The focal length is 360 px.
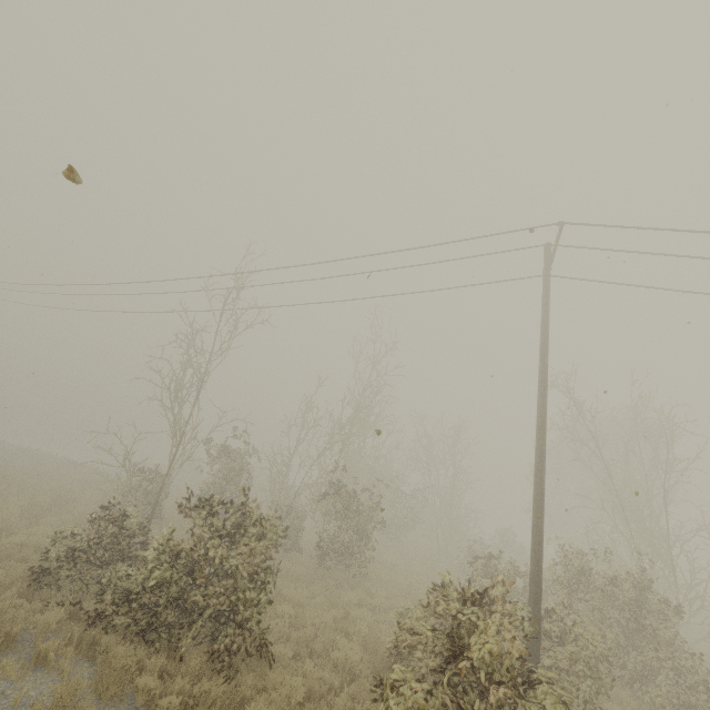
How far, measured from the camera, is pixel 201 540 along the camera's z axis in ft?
26.4

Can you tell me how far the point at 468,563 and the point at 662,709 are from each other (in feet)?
18.6

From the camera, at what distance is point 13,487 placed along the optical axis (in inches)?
684

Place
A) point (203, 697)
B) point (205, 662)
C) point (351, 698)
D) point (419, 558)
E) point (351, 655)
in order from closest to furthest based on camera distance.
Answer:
1. point (203, 697)
2. point (205, 662)
3. point (351, 698)
4. point (351, 655)
5. point (419, 558)

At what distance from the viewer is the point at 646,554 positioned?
34.3 feet

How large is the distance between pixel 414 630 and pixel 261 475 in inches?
1373

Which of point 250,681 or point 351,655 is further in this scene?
point 351,655

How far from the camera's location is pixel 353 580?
14594 mm

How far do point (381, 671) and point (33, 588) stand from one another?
8627 millimetres

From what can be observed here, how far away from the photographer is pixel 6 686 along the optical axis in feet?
19.0

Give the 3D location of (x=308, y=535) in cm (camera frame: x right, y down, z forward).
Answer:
(-287, 1124, 2212)

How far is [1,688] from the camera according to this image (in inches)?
225

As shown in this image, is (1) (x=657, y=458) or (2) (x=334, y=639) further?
(1) (x=657, y=458)

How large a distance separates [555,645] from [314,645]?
18.6 feet

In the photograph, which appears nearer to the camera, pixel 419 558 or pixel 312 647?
pixel 312 647

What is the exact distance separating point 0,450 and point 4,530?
2359 centimetres

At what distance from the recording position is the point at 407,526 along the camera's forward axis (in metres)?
24.8

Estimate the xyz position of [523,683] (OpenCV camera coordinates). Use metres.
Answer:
(2.35, 4.59, 4.96)

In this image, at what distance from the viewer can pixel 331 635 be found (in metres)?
9.55

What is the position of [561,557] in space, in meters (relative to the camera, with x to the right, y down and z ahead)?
(8.62, 8.43, 14.79)

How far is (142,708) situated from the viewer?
19.5ft

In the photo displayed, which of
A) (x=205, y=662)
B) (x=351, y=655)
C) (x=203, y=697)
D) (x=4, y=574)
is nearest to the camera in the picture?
(x=203, y=697)

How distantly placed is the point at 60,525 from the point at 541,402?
1821 cm
